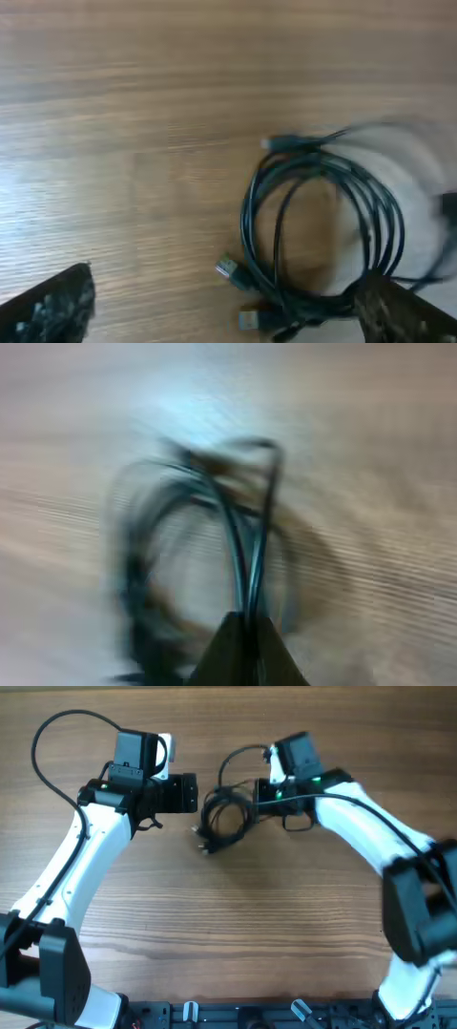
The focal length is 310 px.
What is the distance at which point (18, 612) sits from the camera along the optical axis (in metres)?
0.269

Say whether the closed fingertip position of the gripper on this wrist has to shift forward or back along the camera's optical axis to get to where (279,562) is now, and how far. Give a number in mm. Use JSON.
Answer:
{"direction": "forward", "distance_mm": 58}

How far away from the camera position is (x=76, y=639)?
0.763ft

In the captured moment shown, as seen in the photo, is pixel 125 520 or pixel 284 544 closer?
pixel 284 544

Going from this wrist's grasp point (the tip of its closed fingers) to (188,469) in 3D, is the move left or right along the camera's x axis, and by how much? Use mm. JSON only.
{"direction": "left", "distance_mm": 29}

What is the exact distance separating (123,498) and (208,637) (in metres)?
0.102

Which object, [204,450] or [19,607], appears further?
[19,607]

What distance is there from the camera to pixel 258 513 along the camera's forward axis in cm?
15.6

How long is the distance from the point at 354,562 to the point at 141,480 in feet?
0.435

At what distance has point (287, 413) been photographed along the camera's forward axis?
14.7 centimetres

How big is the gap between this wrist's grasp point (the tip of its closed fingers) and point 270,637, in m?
0.021

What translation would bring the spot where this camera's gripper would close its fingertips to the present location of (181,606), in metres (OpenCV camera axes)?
(-0.033, 0.019, 0.088)

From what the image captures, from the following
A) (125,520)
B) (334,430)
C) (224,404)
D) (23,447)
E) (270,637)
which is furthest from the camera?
(23,447)

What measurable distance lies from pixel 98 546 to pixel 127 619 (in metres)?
0.053

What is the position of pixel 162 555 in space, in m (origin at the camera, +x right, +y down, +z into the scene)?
(-0.039, 0.025, 0.188)

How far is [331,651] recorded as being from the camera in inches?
5.58

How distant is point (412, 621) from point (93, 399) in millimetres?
226

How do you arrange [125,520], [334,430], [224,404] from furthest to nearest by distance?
[125,520] > [224,404] > [334,430]

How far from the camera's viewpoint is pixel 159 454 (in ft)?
0.614

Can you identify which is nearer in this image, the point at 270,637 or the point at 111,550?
the point at 270,637

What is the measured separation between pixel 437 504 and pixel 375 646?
67 millimetres

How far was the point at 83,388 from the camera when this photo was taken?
0.715 feet

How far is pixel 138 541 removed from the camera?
0.197 metres

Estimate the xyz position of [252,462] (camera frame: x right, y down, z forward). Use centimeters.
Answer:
(1.2, -2.7, 15.8)

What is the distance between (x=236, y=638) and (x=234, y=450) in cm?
10.9

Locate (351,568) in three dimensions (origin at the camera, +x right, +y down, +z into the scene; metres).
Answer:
(0.056, 0.024, 0.136)

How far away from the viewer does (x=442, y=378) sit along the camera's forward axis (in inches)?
4.55
